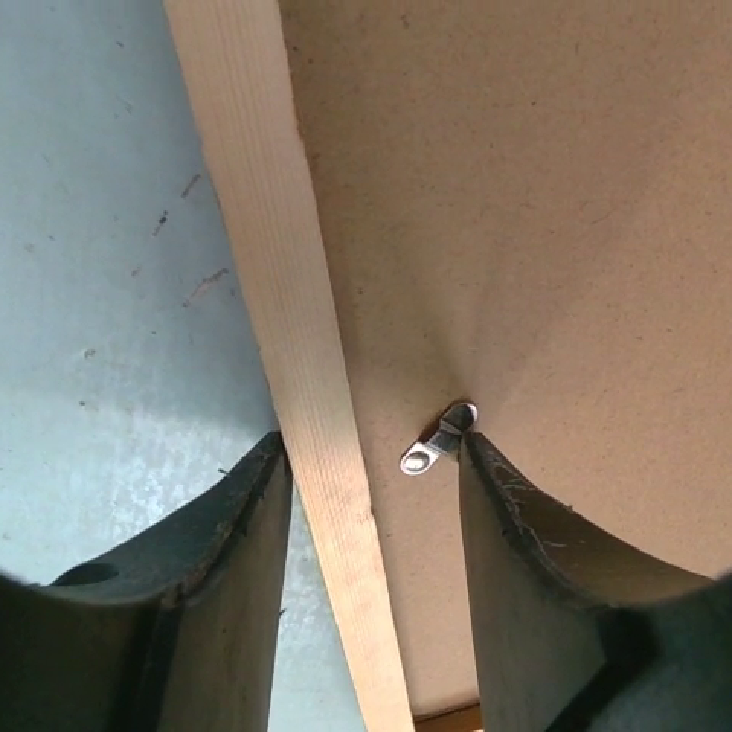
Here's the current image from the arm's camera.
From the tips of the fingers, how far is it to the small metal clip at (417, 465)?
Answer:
13 mm
